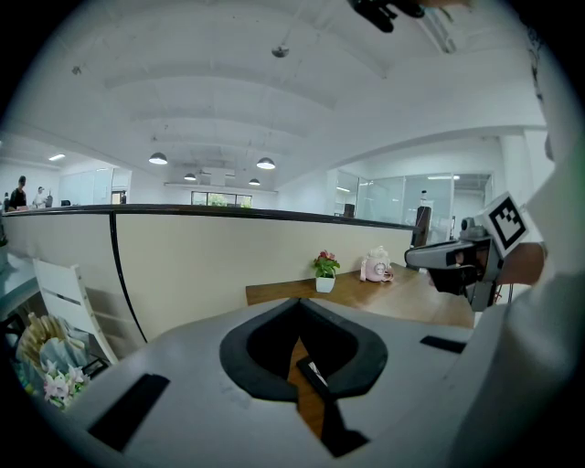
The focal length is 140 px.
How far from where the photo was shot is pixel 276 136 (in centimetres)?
369.4

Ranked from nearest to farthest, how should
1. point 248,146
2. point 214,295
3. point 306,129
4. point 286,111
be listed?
point 214,295
point 286,111
point 306,129
point 248,146

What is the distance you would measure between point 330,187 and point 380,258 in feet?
10.37

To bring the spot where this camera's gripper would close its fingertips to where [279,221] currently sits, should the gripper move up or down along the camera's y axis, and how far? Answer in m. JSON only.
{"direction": "up", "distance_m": 0.091}

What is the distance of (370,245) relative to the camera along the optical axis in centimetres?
74.3

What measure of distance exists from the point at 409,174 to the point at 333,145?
2153 mm

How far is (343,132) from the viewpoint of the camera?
2514 mm

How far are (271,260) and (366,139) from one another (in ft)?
8.95

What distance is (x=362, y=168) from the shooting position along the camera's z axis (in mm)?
3764

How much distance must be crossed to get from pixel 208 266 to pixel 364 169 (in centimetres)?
464.9

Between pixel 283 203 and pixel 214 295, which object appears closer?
pixel 214 295

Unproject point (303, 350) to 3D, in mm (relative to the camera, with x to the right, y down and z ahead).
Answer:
(18, 261, 247)

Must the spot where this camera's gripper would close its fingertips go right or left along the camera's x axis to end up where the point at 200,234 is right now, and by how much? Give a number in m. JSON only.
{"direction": "left", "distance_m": 0.316}

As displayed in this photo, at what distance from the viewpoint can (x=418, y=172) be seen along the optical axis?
263.6 centimetres

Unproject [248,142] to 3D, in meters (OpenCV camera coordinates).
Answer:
(-1.546, -2.928, 3.885)

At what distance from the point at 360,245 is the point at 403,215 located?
348.1 cm

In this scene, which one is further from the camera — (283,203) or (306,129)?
(283,203)

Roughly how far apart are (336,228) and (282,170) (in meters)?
5.01

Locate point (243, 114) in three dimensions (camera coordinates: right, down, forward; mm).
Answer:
(-1340, -3022, 2780)

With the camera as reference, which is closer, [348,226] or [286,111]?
[348,226]

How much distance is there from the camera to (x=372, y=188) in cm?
387.8

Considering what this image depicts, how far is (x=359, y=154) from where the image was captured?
2286mm

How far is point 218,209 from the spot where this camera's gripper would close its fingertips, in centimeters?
43.1

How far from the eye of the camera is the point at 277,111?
278.4 centimetres

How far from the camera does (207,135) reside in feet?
10.93

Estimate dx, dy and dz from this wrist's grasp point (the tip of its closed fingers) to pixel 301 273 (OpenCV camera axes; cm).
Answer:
(1.5, 12.5, 46.1)

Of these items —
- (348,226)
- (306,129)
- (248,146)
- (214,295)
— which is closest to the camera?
(214,295)
